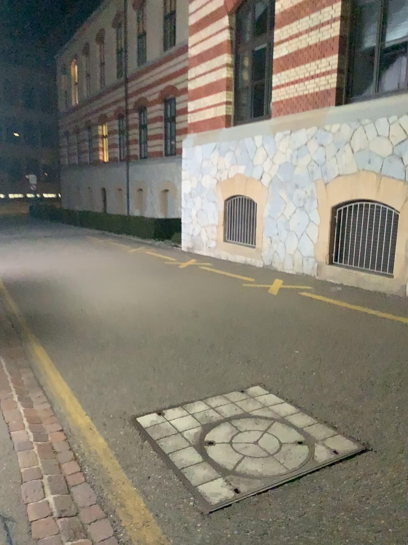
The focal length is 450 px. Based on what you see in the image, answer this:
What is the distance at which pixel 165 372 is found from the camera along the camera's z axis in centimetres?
387

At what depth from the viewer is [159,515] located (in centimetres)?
215

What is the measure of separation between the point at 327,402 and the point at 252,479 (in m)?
1.09

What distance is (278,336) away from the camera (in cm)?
476

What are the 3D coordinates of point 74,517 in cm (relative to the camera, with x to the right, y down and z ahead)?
(-60, 117, 211)

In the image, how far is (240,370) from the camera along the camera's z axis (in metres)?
3.89

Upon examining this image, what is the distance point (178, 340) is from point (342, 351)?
5.33 ft

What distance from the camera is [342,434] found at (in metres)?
2.82

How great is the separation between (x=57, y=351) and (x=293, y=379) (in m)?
2.27

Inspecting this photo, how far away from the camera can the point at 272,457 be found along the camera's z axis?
2564mm

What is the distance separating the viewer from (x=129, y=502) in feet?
7.31

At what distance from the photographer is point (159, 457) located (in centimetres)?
259

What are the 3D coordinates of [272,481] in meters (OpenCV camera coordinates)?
(0.36, 1.12, 2.37)

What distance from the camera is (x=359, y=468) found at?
98.0 inches

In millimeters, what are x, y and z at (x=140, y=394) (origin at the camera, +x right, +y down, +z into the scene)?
(-483, 976, 3463)

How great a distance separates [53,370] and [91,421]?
107 centimetres

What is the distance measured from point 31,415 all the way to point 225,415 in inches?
52.1
